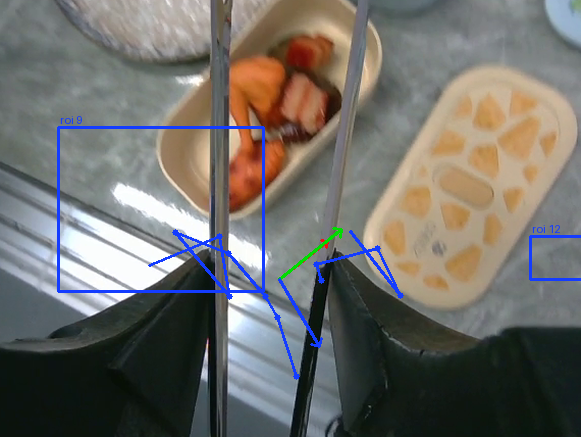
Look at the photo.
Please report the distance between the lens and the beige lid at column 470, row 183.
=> 0.307 m
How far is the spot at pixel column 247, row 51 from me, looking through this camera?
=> 0.317 m
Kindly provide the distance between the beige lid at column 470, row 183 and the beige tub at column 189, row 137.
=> 0.231 m
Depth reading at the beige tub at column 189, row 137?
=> 0.342 m
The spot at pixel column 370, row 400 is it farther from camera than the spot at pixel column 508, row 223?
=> No
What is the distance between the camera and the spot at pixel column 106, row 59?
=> 0.369 m
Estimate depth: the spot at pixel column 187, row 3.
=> 0.346 m
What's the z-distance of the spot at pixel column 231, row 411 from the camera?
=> 0.353 m
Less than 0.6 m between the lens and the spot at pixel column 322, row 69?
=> Yes
